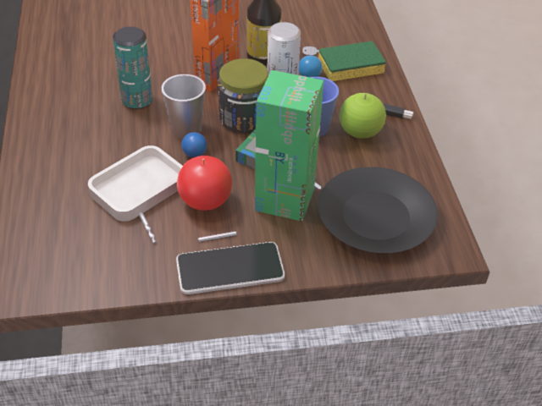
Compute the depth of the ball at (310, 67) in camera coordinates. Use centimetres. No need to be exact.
About 138cm
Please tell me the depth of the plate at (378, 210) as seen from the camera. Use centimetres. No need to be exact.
About 118cm
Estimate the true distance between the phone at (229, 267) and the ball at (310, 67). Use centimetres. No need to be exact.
About 45cm
